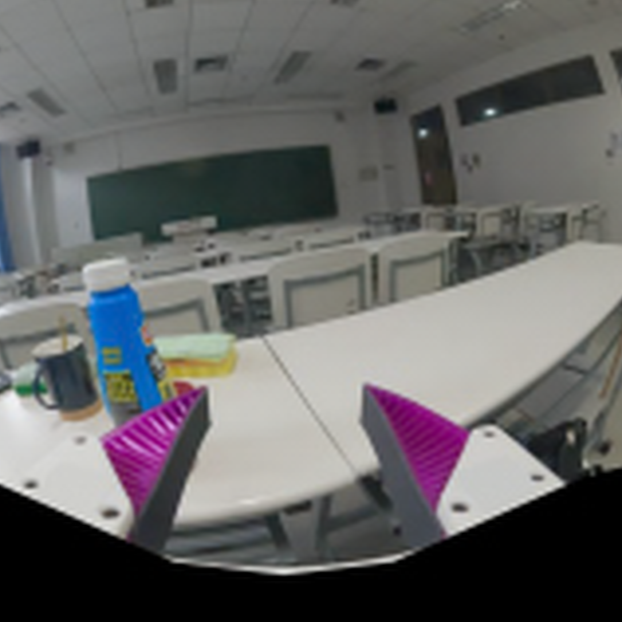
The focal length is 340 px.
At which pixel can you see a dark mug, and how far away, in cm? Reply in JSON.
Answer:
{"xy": [53, 372], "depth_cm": 34.1}

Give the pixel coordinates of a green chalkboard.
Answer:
(214, 190)

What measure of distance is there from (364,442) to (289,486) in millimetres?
84

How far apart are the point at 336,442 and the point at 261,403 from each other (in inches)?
4.89

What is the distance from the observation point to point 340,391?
412 millimetres

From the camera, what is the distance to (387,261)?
149.1 cm

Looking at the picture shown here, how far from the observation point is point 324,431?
1.122ft

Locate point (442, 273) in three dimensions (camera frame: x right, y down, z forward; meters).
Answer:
(0.664, -0.171, 1.635)

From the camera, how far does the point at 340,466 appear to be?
28.4 centimetres

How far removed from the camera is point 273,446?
323 millimetres

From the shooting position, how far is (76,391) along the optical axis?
36.1 cm

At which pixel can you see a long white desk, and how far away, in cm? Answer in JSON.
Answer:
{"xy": [395, 356], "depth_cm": 48.4}

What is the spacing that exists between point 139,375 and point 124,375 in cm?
1.4

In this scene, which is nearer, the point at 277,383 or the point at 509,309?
the point at 277,383

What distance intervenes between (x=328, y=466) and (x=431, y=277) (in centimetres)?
147.5

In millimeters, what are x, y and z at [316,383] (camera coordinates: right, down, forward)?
(9, 94, 440)

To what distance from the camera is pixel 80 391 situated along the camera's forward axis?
36.5cm

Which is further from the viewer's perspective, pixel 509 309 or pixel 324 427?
pixel 509 309

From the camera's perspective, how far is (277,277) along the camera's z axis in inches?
50.98

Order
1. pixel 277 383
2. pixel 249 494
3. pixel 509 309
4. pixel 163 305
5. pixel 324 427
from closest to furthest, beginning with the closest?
1. pixel 249 494
2. pixel 324 427
3. pixel 277 383
4. pixel 509 309
5. pixel 163 305

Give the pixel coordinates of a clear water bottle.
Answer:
[120, 348]
